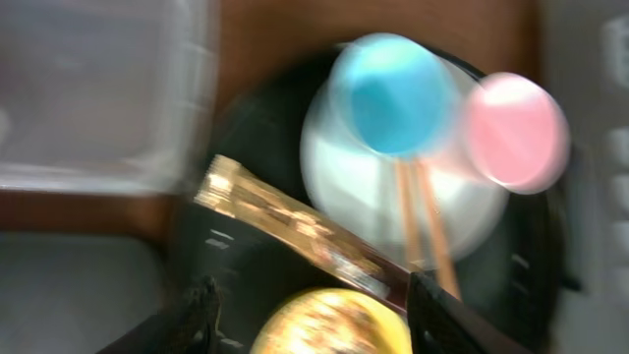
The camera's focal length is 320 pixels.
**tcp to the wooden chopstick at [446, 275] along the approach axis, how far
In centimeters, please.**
14.1cm along the approach axis.

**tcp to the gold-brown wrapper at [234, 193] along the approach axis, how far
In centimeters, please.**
15.6cm along the approach axis.

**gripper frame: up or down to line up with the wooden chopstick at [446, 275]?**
Move down.

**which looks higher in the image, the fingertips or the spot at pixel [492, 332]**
The fingertips are higher in the image.

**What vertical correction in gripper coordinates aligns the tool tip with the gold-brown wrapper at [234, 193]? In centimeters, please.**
It's 5.3cm down.

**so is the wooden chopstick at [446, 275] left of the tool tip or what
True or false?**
false

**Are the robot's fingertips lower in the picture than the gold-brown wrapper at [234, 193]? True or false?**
True.

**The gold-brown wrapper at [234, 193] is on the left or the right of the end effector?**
Left, judging by the image.

